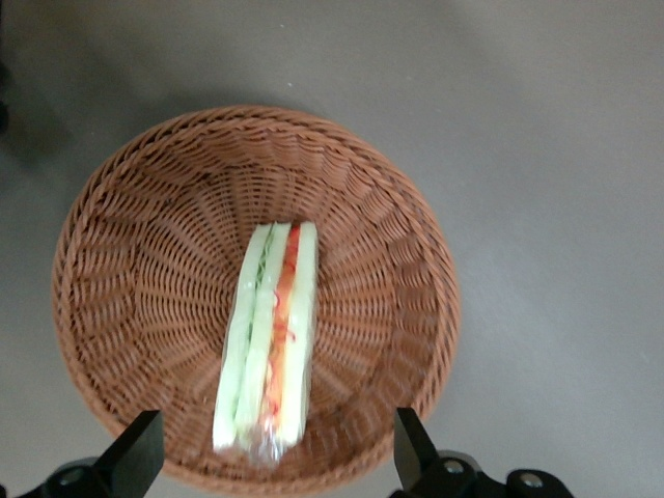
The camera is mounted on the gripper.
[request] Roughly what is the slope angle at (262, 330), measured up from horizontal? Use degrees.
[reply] approx. 38°
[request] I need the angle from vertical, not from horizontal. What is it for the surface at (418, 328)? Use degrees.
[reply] approx. 29°
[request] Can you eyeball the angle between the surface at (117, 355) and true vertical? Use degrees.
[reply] approx. 38°
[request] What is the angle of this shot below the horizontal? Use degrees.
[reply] approx. 81°
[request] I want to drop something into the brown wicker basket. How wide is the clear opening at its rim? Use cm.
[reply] approx. 27.0 centimetres
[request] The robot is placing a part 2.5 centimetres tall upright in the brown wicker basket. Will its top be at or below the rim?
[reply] yes
